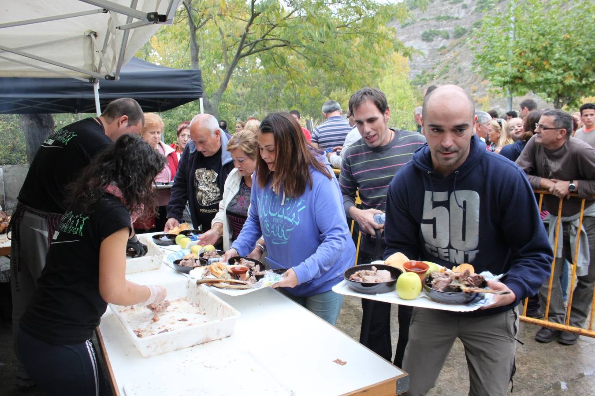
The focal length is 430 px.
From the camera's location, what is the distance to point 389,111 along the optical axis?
338 centimetres

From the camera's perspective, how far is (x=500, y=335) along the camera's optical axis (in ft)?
6.19

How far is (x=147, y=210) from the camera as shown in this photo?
199cm

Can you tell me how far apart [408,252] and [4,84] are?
5.39 metres

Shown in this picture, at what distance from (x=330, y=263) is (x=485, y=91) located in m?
58.8

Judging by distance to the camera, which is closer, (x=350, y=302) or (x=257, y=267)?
(x=257, y=267)

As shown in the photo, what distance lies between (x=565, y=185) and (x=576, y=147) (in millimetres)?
364

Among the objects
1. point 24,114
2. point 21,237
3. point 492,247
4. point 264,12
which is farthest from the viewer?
point 264,12

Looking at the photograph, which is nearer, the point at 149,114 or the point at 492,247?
the point at 492,247

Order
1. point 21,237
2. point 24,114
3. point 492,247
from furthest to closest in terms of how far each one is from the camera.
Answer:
point 24,114 → point 21,237 → point 492,247

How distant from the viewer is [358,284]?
1.78 meters

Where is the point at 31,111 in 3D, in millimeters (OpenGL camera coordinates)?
(-4343, 1412, -7059)

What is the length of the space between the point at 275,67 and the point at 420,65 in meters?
67.2

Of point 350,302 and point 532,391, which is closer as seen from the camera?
point 532,391

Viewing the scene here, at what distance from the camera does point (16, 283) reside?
3330 millimetres

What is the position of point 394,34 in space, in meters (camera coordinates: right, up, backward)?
(2.95, 5.00, -13.19)

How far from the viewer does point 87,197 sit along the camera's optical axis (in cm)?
177

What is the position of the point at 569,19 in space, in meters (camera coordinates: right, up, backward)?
(8.75, 5.76, -13.95)

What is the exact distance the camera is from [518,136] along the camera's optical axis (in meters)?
6.16

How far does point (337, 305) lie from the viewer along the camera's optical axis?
8.32 ft

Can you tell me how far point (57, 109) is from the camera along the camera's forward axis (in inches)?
288

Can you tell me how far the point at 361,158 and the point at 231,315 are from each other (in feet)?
5.67

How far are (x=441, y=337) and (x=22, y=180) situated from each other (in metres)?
8.44
